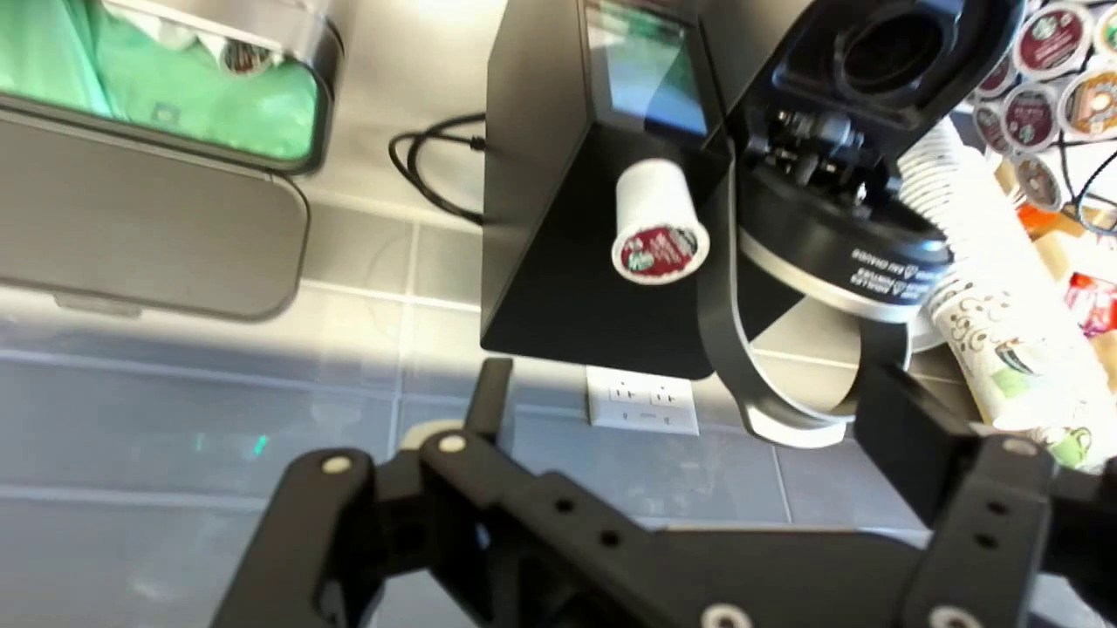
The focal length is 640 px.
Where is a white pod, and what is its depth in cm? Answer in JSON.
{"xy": [658, 218], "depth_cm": 29.2}
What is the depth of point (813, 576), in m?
0.086
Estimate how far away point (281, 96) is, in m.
0.451
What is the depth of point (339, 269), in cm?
60.4
